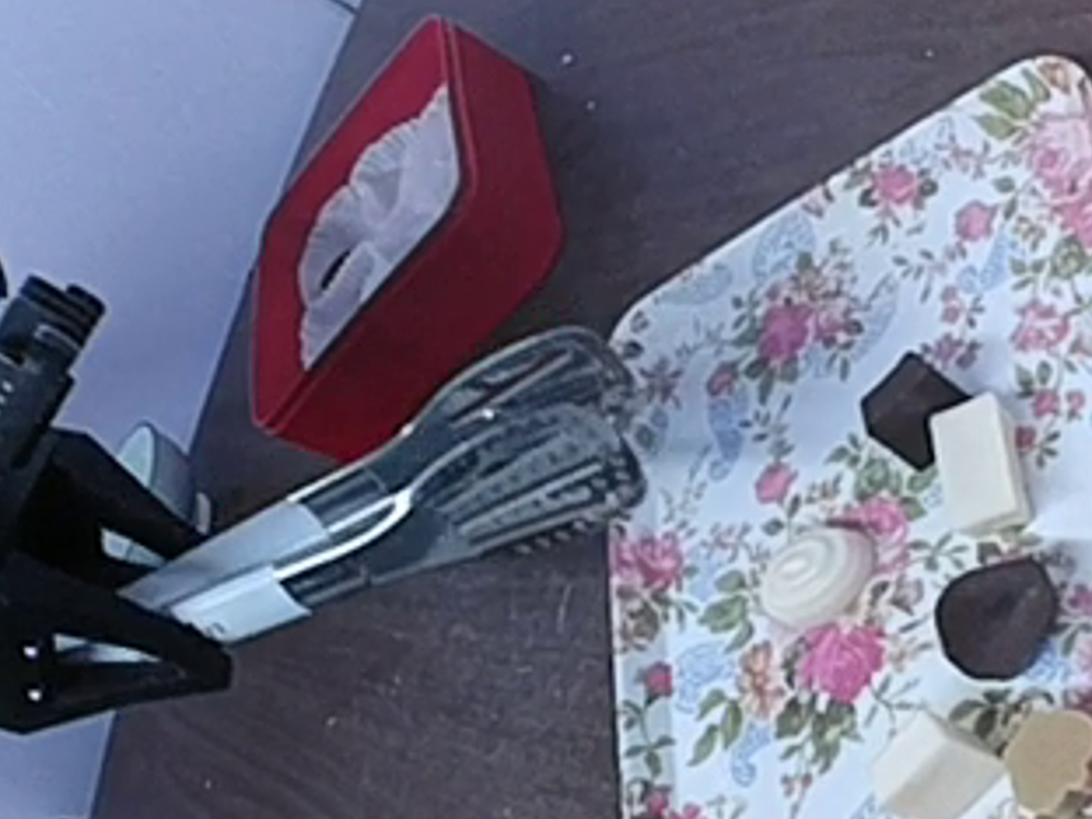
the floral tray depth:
36 cm
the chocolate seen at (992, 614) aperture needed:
3 cm
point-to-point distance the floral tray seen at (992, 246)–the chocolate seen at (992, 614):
12 cm
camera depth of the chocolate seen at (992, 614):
30 cm
